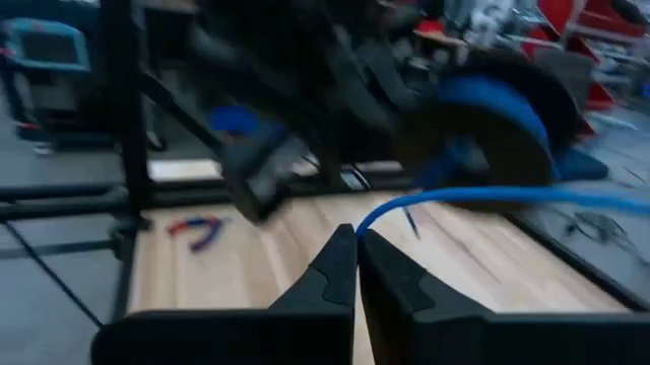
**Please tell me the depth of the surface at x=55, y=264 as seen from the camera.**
137.1 centimeters.

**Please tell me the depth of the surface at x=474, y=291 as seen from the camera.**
51.1 centimeters.

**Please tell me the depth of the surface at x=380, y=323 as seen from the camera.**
7.7 centimeters.

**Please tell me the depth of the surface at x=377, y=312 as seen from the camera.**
8.0 centimeters.

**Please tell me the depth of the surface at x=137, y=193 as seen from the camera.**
54.4 centimeters.

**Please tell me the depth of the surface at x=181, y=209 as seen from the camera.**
58.0 centimeters.

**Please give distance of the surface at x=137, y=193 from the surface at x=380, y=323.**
57.0 centimeters.

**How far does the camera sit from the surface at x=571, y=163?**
190.0 centimeters.

